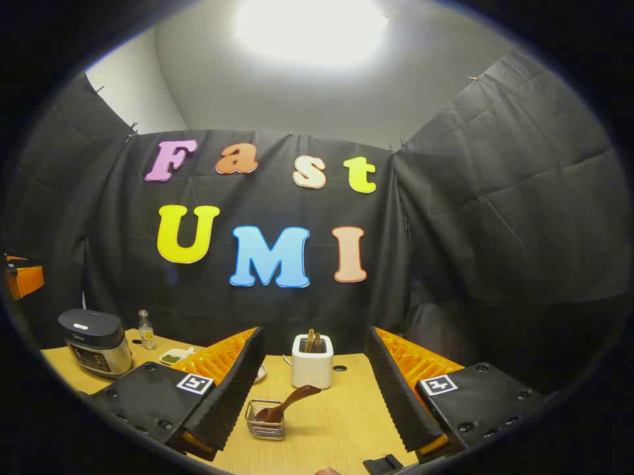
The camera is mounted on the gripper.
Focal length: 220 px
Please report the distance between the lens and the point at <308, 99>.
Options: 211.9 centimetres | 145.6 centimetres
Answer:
211.9 centimetres
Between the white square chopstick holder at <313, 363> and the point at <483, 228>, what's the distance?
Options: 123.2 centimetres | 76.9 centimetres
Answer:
76.9 centimetres
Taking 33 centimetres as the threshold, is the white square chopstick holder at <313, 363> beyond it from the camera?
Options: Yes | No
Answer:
Yes
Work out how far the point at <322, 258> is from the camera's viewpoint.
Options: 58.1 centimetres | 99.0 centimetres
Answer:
99.0 centimetres
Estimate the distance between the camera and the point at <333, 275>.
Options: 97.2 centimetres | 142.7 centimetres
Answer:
97.2 centimetres
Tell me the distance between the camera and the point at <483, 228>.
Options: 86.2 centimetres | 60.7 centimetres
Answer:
60.7 centimetres
